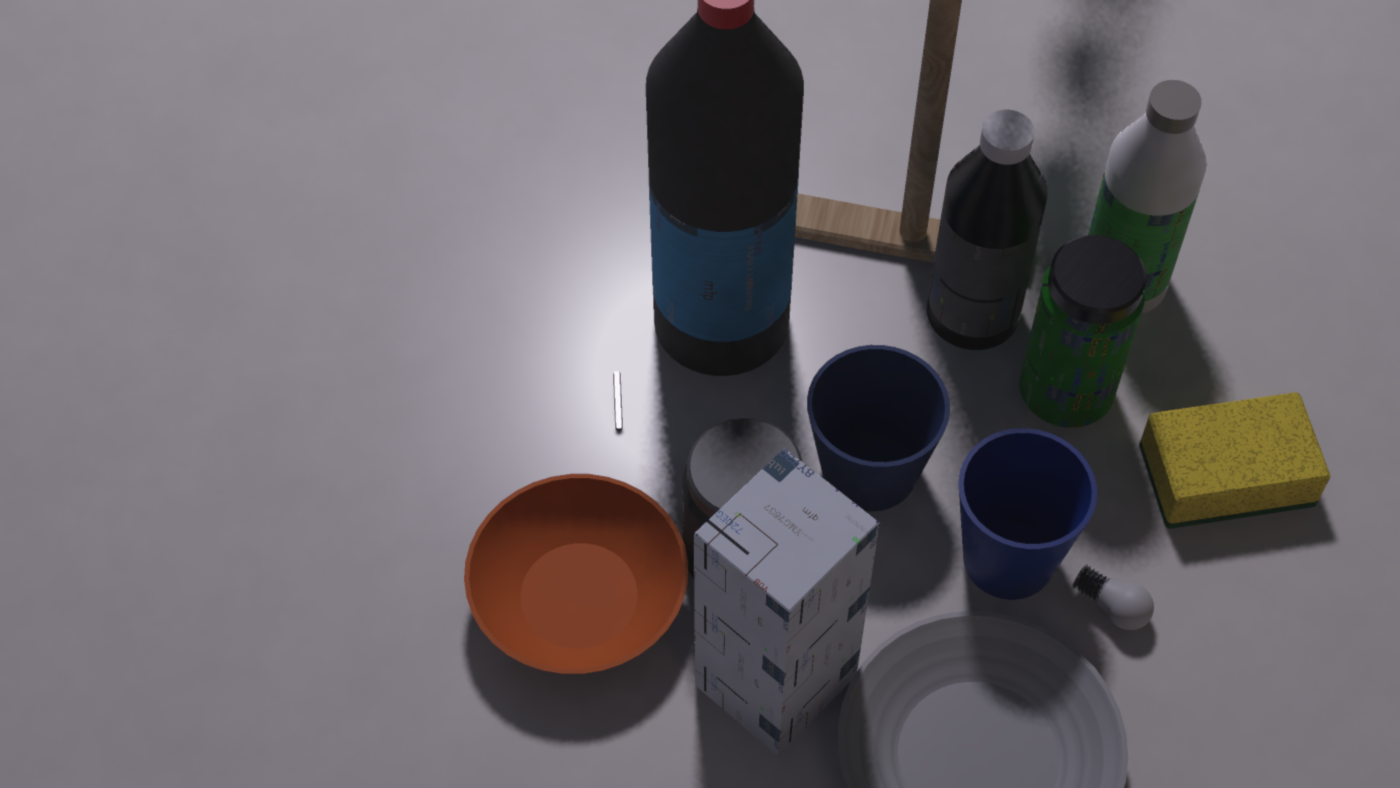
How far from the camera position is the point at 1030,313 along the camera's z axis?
1.375m

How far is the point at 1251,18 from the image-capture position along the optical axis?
150.7cm

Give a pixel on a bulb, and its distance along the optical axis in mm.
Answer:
[1117, 598], 1240 mm

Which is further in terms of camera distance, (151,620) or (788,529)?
(151,620)

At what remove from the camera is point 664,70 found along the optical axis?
1155mm

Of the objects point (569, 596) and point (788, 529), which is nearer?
point (788, 529)

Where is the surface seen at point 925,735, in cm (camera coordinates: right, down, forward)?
(12.9, 19.6, 121.6)

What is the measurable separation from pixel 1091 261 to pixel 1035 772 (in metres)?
0.296

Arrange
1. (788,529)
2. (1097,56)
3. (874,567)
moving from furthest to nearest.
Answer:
(1097,56) > (874,567) > (788,529)

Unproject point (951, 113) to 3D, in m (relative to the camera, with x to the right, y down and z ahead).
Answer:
(0.173, -0.193, 1.462)

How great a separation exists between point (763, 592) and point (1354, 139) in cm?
63.1

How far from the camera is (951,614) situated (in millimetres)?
1234

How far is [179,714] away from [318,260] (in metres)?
0.326

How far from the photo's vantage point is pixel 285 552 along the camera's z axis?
128.3 centimetres

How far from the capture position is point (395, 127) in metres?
1.456

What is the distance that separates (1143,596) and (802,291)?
304 mm

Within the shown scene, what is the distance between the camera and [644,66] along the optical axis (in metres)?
1.485

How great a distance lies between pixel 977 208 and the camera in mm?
1246
